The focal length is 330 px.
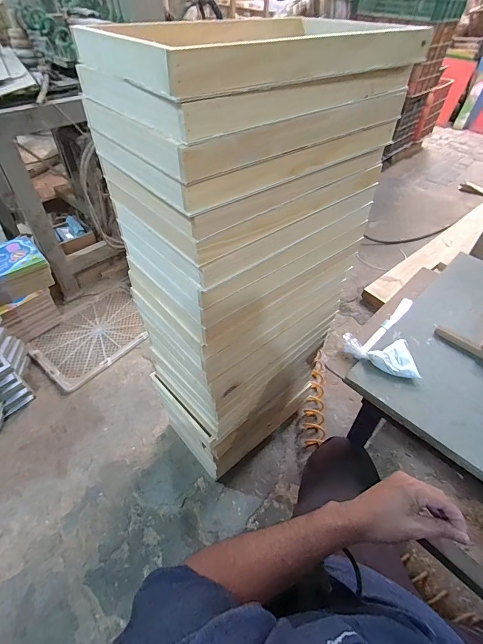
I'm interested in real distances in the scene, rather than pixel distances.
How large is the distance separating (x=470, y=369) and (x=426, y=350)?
0.088 meters

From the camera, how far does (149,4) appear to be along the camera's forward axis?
1.416 metres

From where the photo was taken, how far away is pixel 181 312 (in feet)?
1.698

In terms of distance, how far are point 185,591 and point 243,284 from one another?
0.355 meters

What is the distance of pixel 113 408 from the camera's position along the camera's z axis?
109.4cm

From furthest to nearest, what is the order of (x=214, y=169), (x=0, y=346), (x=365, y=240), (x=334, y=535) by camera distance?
(x=365, y=240) > (x=0, y=346) > (x=334, y=535) > (x=214, y=169)

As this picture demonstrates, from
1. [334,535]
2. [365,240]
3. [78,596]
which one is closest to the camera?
[334,535]

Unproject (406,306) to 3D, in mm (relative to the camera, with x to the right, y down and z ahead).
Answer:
(400, -38, 789)

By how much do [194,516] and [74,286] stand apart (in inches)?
41.22

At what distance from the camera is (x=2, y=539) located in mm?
845

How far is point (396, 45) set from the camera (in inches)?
15.83

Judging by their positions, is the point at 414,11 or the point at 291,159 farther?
the point at 414,11

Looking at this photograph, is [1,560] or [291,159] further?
[1,560]

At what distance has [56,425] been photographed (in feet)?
3.517

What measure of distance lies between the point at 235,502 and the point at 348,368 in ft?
1.757

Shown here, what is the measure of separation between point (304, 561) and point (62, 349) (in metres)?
1.182

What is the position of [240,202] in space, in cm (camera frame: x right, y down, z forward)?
(-0.1, -14.3, 39.4)

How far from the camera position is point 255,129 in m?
0.344

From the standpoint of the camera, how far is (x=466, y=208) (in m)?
2.101

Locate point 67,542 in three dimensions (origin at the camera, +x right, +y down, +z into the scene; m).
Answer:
(-0.448, 0.568, 0.841)

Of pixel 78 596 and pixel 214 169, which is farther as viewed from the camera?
pixel 78 596

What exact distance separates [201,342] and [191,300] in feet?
0.231

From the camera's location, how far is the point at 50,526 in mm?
867
